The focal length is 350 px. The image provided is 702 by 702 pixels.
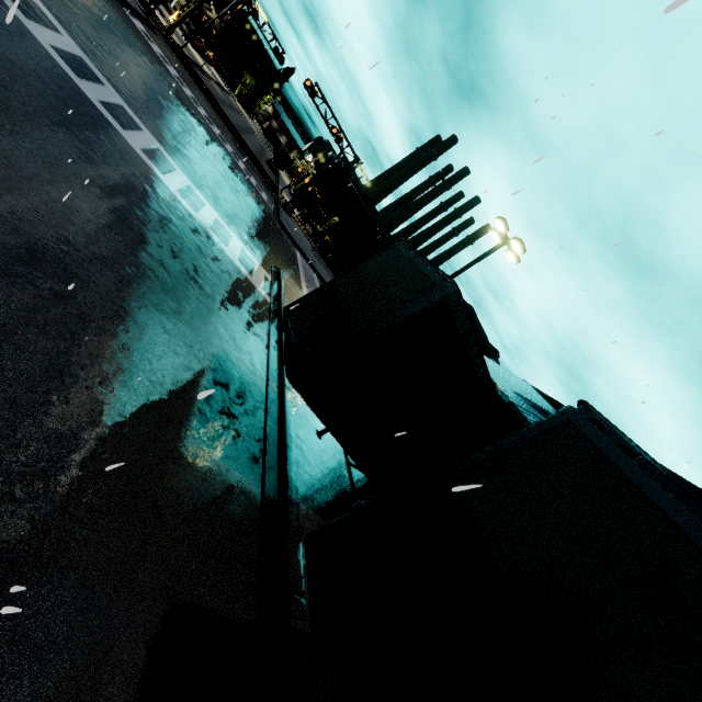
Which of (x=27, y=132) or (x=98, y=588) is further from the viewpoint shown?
(x=27, y=132)

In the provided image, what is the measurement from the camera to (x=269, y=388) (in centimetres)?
880

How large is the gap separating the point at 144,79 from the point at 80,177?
528 inches

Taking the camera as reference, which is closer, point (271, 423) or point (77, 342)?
point (77, 342)

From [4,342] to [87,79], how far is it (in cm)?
1062

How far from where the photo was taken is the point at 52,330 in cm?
439

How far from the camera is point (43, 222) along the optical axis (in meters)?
5.32

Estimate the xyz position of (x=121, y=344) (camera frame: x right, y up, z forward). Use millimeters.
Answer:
(-3465, 91, 5293)

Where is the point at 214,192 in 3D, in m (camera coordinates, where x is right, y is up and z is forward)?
(-6.04, 7.01, 15.52)

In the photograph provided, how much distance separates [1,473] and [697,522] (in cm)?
533

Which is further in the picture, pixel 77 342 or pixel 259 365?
pixel 259 365

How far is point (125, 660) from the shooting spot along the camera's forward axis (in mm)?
3137

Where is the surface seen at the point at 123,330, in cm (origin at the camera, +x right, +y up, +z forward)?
(-357, 32, 551)

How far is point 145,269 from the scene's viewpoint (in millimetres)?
7066

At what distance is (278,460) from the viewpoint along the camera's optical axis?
722 cm

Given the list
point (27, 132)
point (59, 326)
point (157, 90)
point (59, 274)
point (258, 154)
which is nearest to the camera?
point (59, 326)

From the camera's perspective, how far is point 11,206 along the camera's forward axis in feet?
16.2

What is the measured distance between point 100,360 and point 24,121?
5.20 meters

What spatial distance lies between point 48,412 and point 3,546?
1.38 metres

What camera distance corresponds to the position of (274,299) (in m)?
13.9

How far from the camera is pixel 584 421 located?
9.64ft

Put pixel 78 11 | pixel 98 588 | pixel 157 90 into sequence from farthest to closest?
1. pixel 157 90
2. pixel 78 11
3. pixel 98 588

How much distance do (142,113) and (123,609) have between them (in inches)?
613
